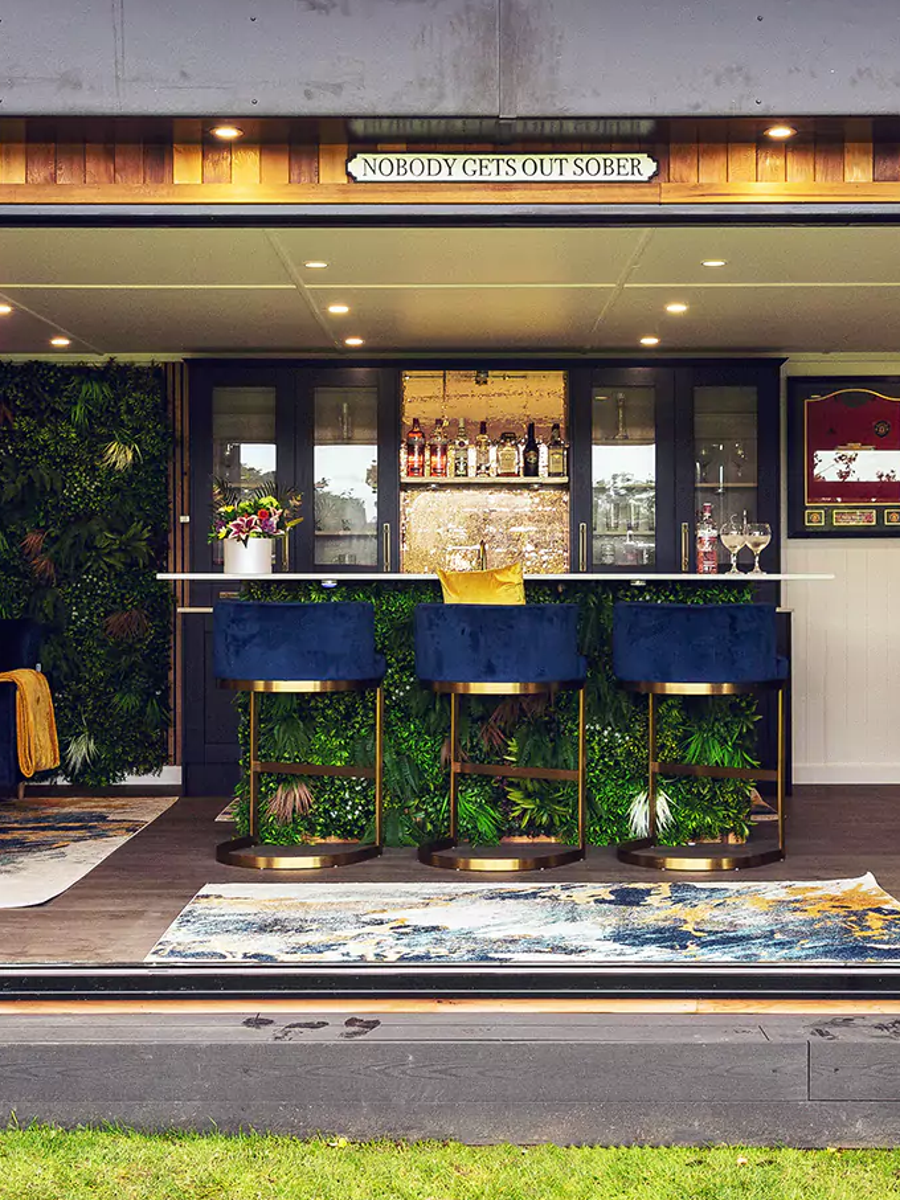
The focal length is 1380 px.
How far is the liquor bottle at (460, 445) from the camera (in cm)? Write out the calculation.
Edge pixels: (461, 418), (461, 478)
Actual span ≈ 33.6 cm
Span in the image = 478 − 418 = 60 px
Depth = focal length × actual span ÷ span in the image = 1380 × 33.6 ÷ 60 = 772.8 cm
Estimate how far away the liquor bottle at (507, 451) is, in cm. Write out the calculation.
Edge pixels: (509, 431), (509, 477)
Actual span ≈ 25.8 cm
Span in the image = 477 − 431 = 46 px
Depth = focal length × actual span ÷ span in the image = 1380 × 25.8 ÷ 46 = 774.0 cm
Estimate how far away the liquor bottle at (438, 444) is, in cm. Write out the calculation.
Edge pixels: (438, 418), (438, 478)
Actual span ≈ 33.5 cm
Span in the image = 478 − 418 = 60 px
Depth = focal length × actual span ÷ span in the image = 1380 × 33.5 ÷ 60 = 770.5 cm
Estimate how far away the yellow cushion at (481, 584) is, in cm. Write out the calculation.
Edge pixels: (442, 590), (524, 583)
Actual span ≈ 34.2 cm
Span in the image = √((524 − 442)² + (590 − 583)²) = 82 px
Depth = focal length × actual span ÷ span in the image = 1380 × 34.2 ÷ 82 = 575.6 cm
